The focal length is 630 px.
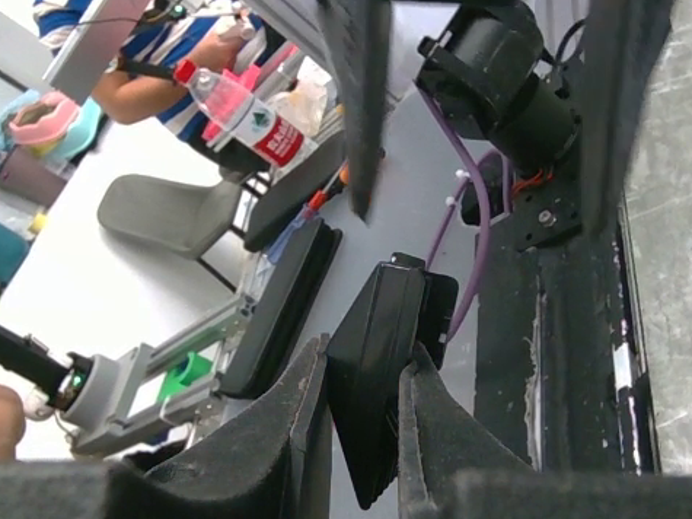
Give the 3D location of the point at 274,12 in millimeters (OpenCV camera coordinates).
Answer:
(-84, -295, 769)

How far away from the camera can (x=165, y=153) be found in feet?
10.038

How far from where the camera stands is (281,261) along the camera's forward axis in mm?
764

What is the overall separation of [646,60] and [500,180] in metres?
0.426

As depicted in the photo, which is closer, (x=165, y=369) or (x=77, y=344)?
(x=165, y=369)

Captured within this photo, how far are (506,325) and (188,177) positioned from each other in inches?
108.84

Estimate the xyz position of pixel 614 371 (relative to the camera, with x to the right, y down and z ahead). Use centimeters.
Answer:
(16.2, 6.7, 36.9)

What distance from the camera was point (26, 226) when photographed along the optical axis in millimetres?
2895

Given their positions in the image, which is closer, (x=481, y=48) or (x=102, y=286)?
(x=481, y=48)

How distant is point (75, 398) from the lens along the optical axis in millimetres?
981

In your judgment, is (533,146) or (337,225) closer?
(533,146)

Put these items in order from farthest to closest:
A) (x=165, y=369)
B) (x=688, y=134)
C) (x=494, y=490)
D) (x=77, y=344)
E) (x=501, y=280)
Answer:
(x=77, y=344), (x=165, y=369), (x=501, y=280), (x=688, y=134), (x=494, y=490)

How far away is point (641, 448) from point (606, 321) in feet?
0.293

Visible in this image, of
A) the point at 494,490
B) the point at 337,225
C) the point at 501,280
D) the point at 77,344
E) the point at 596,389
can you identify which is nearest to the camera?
the point at 494,490

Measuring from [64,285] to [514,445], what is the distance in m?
2.576

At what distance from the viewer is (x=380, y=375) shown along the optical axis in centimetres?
12.2

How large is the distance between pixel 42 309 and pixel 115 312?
272 millimetres

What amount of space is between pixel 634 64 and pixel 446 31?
1.123 feet

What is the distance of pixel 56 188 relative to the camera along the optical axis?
2.976 meters

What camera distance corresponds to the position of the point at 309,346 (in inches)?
5.40

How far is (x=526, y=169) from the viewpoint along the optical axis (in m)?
0.506

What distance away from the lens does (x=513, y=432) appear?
398mm

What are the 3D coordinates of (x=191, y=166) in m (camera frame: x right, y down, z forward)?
(-0.727, -0.439, 3.082)
